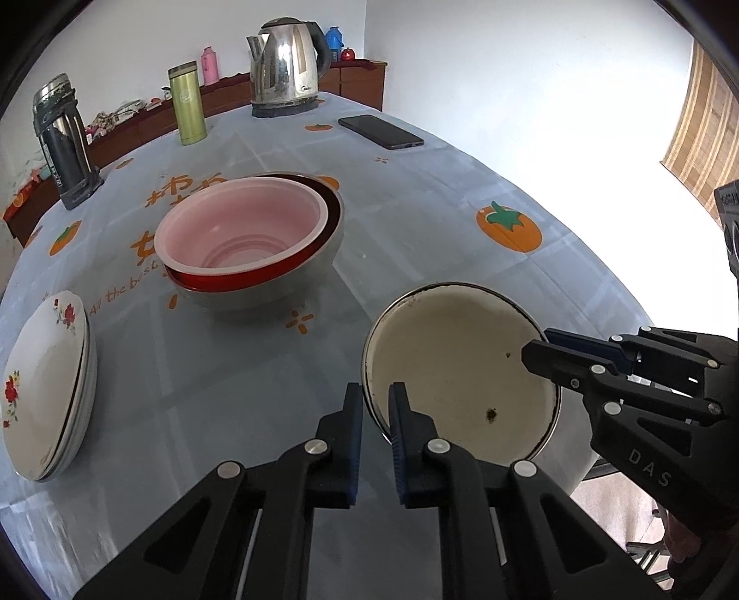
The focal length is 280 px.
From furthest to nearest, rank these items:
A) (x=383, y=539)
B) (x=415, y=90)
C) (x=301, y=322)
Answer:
(x=415, y=90), (x=301, y=322), (x=383, y=539)

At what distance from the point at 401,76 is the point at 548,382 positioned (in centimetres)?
249.2

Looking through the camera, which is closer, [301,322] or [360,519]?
[360,519]

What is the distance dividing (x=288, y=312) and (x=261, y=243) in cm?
6.5

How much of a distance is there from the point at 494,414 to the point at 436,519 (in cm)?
7.0

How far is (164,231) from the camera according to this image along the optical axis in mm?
142

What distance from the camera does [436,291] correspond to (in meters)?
0.15

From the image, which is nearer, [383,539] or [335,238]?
[383,539]

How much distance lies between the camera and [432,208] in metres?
0.28

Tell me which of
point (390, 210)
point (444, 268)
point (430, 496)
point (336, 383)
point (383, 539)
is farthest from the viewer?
point (390, 210)

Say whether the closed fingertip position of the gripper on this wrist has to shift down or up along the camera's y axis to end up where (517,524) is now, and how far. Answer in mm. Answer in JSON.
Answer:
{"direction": "down", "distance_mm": 17}

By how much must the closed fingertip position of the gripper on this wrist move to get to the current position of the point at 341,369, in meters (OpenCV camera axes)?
(-0.019, -0.003, 0.046)

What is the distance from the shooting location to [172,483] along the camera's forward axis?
0.12m

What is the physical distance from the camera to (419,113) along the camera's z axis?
173.9cm

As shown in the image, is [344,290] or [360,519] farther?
[344,290]

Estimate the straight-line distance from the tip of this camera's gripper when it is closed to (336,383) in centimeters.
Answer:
4.6

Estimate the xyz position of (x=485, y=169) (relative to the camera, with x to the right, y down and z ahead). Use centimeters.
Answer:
(16.8, -22.2, 35.9)

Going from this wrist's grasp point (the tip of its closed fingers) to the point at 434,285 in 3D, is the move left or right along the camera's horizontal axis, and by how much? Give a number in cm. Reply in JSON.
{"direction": "right", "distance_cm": 3.5}

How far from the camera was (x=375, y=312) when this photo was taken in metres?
0.20

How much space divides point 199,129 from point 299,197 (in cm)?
47.1

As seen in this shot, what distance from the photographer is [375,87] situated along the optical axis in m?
1.84

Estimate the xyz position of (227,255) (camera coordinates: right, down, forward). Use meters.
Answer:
(-0.116, -0.050, 0.201)

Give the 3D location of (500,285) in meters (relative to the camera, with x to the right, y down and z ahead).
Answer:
(0.110, -0.028, 0.226)

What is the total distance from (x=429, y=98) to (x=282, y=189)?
208.4 centimetres

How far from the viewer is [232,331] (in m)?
0.18

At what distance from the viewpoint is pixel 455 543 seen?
0.04m

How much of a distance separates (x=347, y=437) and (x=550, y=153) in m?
1.64
